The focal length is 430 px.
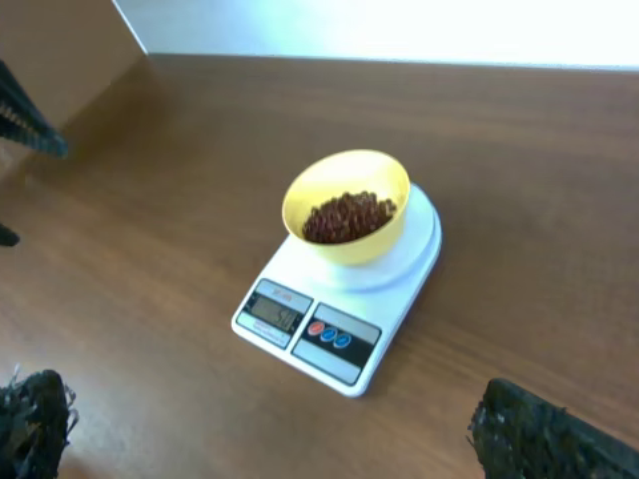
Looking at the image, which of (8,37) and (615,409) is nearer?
(615,409)

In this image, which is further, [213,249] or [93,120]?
[93,120]

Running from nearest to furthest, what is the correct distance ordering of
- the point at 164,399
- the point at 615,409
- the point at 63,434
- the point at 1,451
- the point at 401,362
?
the point at 1,451 < the point at 63,434 < the point at 615,409 < the point at 401,362 < the point at 164,399

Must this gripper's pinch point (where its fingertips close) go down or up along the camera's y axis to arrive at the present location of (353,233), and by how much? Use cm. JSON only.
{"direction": "up", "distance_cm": 4.0}

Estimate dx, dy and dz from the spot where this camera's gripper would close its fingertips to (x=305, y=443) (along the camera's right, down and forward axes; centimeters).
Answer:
(-0.3, 13.4, 26.2)

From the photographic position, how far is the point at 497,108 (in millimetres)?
543

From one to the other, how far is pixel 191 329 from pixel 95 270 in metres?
0.21

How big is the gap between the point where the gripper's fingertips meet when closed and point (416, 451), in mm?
281

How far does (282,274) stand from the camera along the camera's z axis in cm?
44.3

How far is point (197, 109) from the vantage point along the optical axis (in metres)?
0.77

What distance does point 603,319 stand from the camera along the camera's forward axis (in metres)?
0.36

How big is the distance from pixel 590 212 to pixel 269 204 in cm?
33.9

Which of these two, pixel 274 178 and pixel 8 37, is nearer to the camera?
pixel 274 178

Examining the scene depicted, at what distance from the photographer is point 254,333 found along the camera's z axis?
41.8 centimetres

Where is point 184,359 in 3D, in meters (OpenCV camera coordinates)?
(-0.141, 0.125, 0.439)

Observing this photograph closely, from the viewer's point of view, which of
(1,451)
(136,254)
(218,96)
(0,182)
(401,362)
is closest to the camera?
(1,451)

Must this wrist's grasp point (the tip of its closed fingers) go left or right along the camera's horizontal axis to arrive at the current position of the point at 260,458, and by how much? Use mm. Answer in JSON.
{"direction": "left", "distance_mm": 40}

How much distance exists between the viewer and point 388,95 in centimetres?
62.6

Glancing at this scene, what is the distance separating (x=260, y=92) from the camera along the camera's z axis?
73.6 centimetres

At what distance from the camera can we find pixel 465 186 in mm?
481

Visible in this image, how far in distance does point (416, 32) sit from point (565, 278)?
408 millimetres

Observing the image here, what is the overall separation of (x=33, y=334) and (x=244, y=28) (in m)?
0.62

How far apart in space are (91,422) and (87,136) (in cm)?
62.4

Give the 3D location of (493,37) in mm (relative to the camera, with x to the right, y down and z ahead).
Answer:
(221, -259, 575)

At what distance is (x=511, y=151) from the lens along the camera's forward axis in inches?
19.49

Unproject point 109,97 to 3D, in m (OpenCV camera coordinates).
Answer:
(-0.469, -0.318, 0.923)

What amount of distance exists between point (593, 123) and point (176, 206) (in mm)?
515
